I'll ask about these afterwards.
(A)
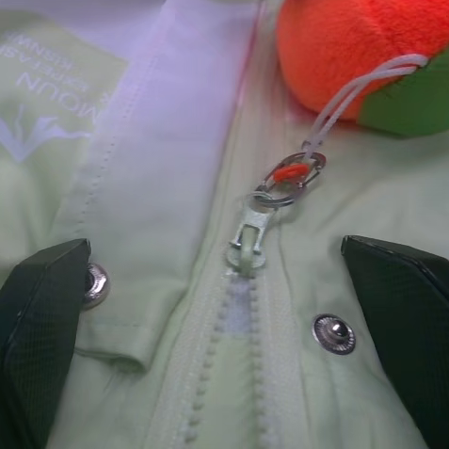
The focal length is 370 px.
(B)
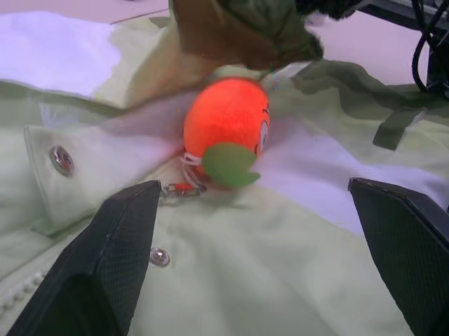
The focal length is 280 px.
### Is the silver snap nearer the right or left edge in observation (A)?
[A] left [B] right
[B]

